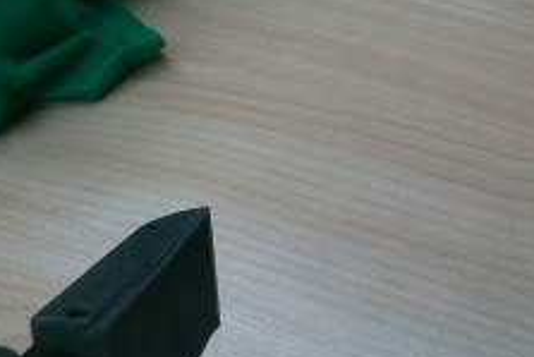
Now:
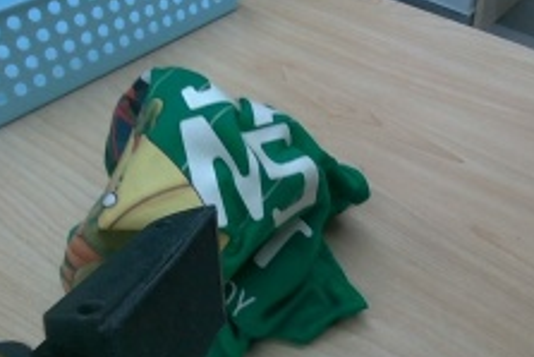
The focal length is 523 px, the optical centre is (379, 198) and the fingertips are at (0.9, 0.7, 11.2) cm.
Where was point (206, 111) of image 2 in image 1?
out of view
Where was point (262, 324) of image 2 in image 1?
[12, 66]
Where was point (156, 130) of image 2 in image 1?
out of view
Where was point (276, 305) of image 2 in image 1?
[33, 47]
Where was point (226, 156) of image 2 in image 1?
out of view
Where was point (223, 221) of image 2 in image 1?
out of view
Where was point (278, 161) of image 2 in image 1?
out of view
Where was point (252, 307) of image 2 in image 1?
out of view
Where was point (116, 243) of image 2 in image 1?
out of view
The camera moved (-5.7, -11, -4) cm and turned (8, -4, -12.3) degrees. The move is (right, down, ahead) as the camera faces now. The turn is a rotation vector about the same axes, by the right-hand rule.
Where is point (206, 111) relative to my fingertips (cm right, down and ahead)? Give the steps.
Same point in image 1: out of view, so can't triangulate
Depth by eye ≈ 21.0 cm
Right of the camera = (x - centre x) · depth / focal length = (206 - 379) · 21.0 / 523 = -6.9 cm
Down from the camera = (y - centre y) · depth / focal length = (111 - 198) · 21.0 / 523 = -3.5 cm
From the fingertips = (right, down, depth) - fingertips = (-6.9, -3.5, 21.0) - (0.9, 0.7, 11.2) = (-7.8, -4.2, 9.8) cm
Between the fingers? no
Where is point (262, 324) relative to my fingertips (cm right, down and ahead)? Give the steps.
Same point in image 1: (12, 66)
Lens distortion: small
With the camera's turn undone = (12, 66) rotated by (-8, 4, 12.3) degrees = (100, 80)
Parallax in y = 80 - 324 = -244 px
Pixels from centre = 80 - 198 = -118 px
Depth = (focal length · move down - pixels from centre · move ahead) / parallax = (523 · (-11) - (-118) · (-4)) / (-244) = (-5753 - 472) / (-244) = -6225 / (-244) = 25.5 cm
Right of the camera = (x - centre x) · depth / focal length = (262 - 379) · 25.5 / 523 = -5.7 cm
Down from the camera = (y - centre y) · depth / focal length = (324 - 198) · 25.5 / 523 = 6.1 cm
From the fingertips = (right, down, depth) - fingertips = (-5.7, 6.1, 25.5) - (0.9, 0.7, 11.2) = (-6.6, 5.4, 14.3) cm
Between the fingers? no
